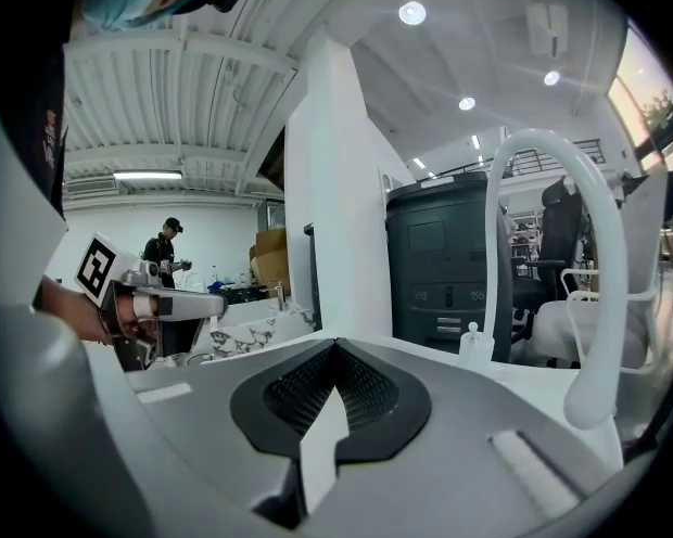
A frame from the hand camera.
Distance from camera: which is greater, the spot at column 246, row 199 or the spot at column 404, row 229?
spot at column 246, row 199
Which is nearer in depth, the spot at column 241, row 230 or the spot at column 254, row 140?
spot at column 254, row 140
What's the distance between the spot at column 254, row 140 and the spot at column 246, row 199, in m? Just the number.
2.05
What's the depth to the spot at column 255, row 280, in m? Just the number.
1.77
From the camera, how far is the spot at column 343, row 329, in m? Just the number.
0.56
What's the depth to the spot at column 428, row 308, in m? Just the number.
0.64
